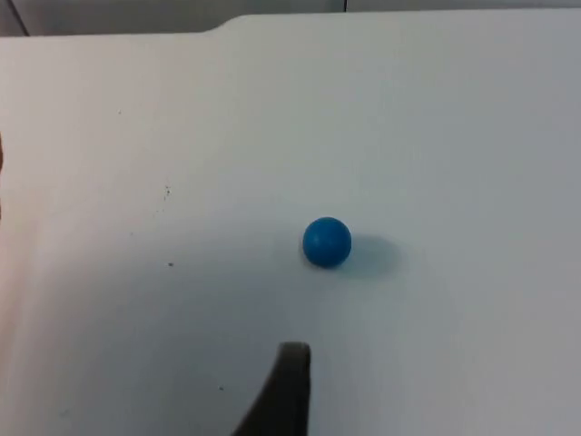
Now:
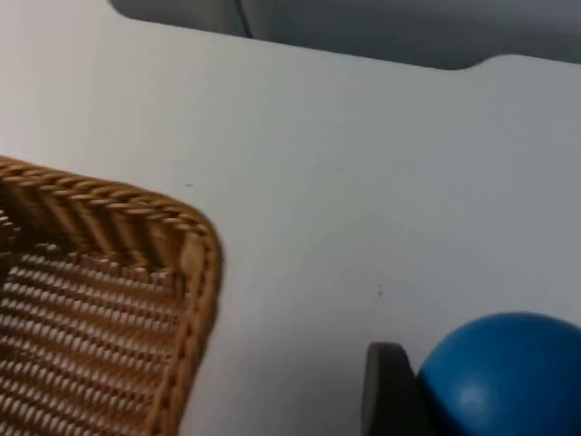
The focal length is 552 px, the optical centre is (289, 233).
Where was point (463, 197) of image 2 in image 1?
[231, 91]
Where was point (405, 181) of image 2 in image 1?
[184, 89]
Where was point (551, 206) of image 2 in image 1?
[295, 84]
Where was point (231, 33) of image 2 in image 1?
[18, 26]
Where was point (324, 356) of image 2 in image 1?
[145, 222]
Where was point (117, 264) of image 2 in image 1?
out of view
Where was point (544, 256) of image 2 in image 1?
[297, 116]
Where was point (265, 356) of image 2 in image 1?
[93, 236]
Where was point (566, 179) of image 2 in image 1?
[301, 65]
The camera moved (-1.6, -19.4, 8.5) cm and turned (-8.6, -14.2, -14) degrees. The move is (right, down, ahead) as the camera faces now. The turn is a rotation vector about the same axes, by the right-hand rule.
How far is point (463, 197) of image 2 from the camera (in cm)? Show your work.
Match in image 1: (231, 91)
Lens distortion: small
Without the rotation = (231, 91) rotated by (8.6, 14.2, 14) degrees = (417, 3)
Disparity in y = 3 - 197 = -194 px
Pixels from centre = 3 - 233 = -230 px
Depth = (focal length * move down - pixels from centre * move ahead) / disparity = (552 * (-19.4) - (-230) * 8.5) / (-194) = (-10708.8 - (-1955)) / (-194) = -8753.8 / (-194) = 45.1 cm
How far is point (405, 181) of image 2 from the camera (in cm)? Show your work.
Match in image 1: (184, 89)
Lens distortion: small
Without the rotation = (184, 89) rotated by (8.6, 14.2, 14) degrees = (369, -7)
Disparity in y = -7 - 181 = -188 px
Pixels from centre = -7 - 233 = -240 px
Depth = (focal length * move down - pixels from centre * move ahead) / disparity = (552 * (-19.4) - (-240) * 8.5) / (-188) = (-10708.8 - (-2040)) / (-188) = -8668.8 / (-188) = 46.1 cm
